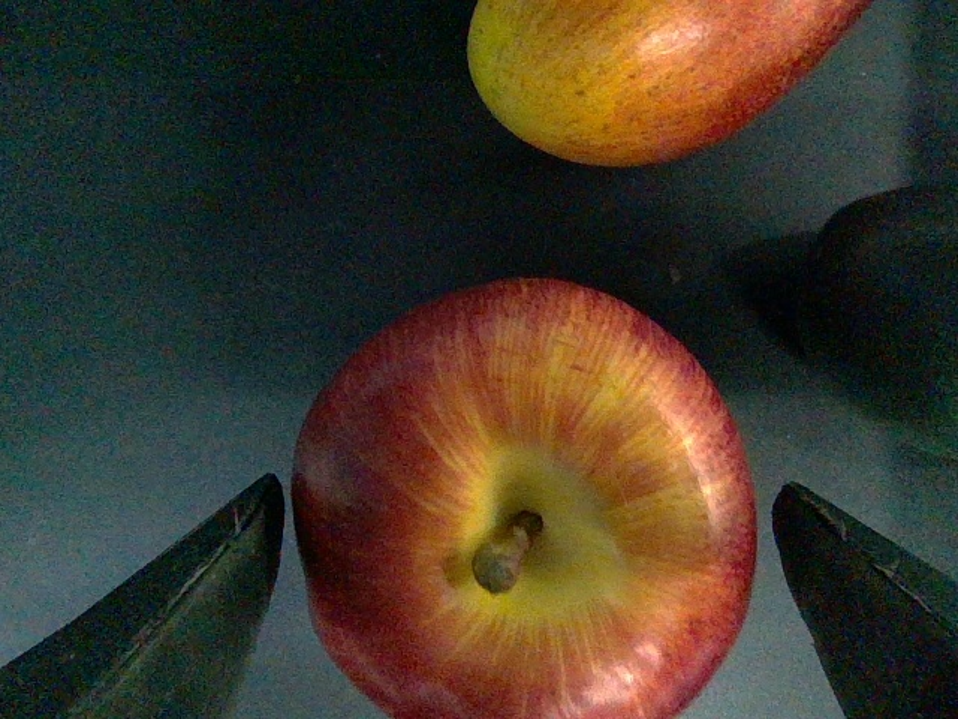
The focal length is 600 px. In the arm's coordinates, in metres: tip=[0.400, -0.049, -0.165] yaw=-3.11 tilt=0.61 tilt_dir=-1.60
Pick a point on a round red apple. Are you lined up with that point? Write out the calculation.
Round red apple: pixel (523, 451)
Going straight down, the gripper lands at: (526, 500)
Error right in the image ≈ -0.004 m
Error up in the image ≈ 0.009 m
Image right, in the arm's axes = (cos(yaw), sin(yaw)) = (cos(-3.11), sin(-3.11)) = (-1.000, -0.032)
Image up, in the arm's axes = (-sin(yaw), cos(yaw)) = (0.032, -1.000)
Move = error right × image right + error up × image up = -0.004 × (-1.000, -0.032) + 0.009 × (0.032, -1.000) = (0.004, -0.009) m
New position = tip + move = (0.400, -0.049) + (0.004, -0.009) = (0.404, -0.058) m
Distance to move = √(0.004² + (-0.009)²) = 0.010 m
Lined up (within 0.02 m)? 0.010 < 0.02, so yes
